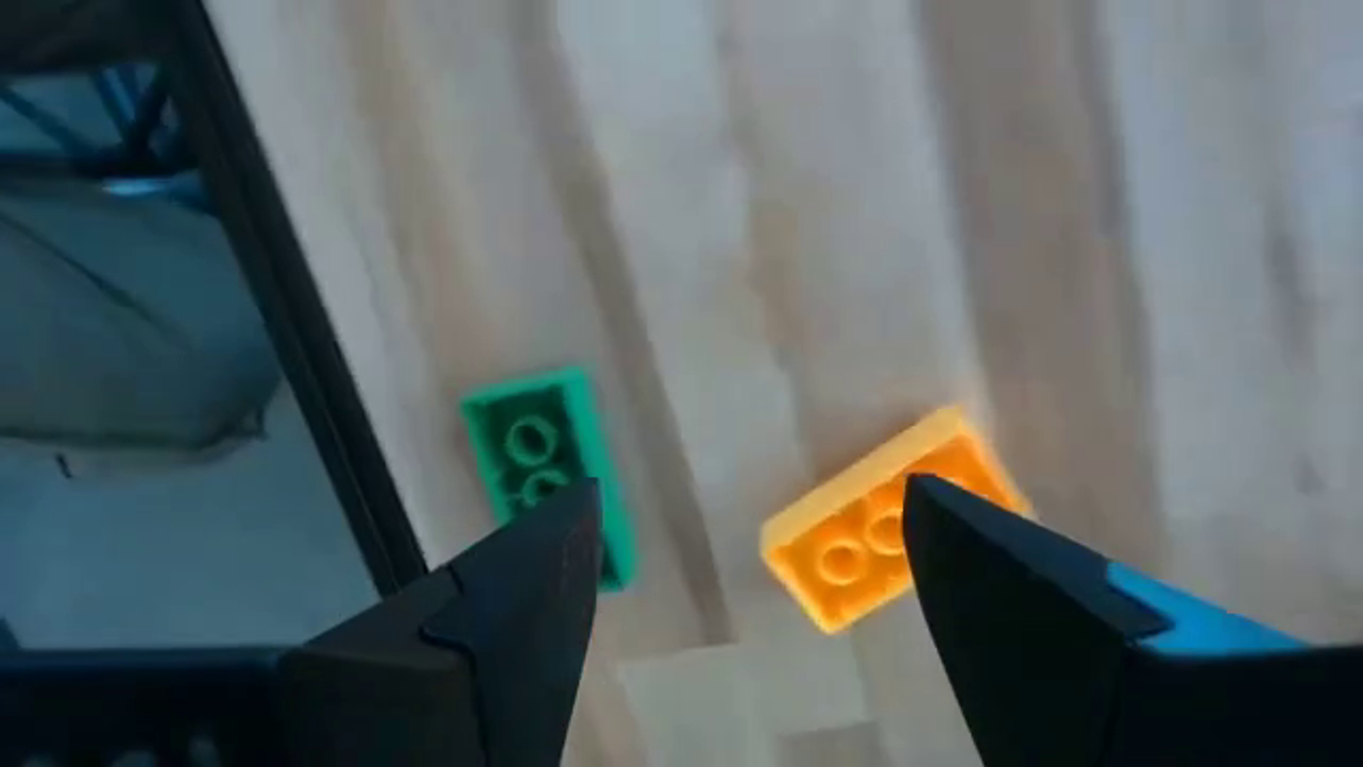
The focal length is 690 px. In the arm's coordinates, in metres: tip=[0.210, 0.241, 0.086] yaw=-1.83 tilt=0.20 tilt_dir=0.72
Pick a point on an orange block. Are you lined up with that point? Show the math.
Orange block: pixel (878, 540)
Spot straight below the gripper: (783, 370)
Offset right in the picture ~ 0.028 m
Offset up in the picture ~ -0.043 m
Picture right, in the arm's axes = (cos(yaw), sin(yaw)) = (cos(-1.83), sin(-1.83)) = (-0.256, -0.967)
Picture up, in the arm's axes = (-sin(yaw), cos(yaw)) = (0.967, -0.256)
Move = offset right * picture right + offset up * picture up = 0.028 * (-0.256, -0.967) + (-0.043) * (0.967, -0.256) = (-0.049, -0.016) m
New position = tip + move = (0.210, 0.241) + (-0.049, -0.016) = (0.161, 0.225) m
Distance to move = sqrt((-0.049)**2 + (-0.016)**2) = 0.052 m
Lined up (within 0.02 m)? 0.052 >= 0.02, so no
